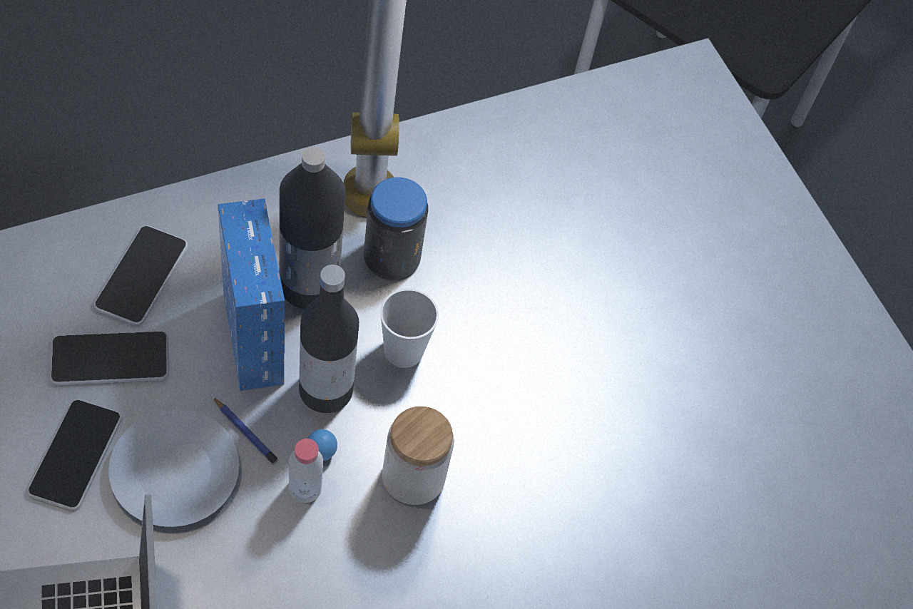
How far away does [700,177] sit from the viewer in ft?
7.38

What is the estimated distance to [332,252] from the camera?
1.94 metres

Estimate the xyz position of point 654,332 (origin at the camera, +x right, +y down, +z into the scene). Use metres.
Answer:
(0.294, 0.042, 2.091)

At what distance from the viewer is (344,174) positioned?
7.153 feet

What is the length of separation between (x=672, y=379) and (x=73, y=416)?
2.781 ft

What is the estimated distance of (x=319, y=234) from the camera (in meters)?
1.89

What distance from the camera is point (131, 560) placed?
1813 mm

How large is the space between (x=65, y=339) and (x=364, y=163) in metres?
0.49

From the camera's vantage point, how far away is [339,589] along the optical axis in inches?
72.25

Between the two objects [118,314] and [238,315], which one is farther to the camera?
[118,314]

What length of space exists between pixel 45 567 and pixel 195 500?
0.21m

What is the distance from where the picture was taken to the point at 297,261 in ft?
6.38

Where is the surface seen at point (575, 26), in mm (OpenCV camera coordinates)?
(279, -650, 3295)

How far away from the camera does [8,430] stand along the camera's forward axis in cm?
190.1

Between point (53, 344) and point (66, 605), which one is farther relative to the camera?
point (53, 344)

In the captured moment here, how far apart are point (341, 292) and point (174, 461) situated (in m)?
0.36
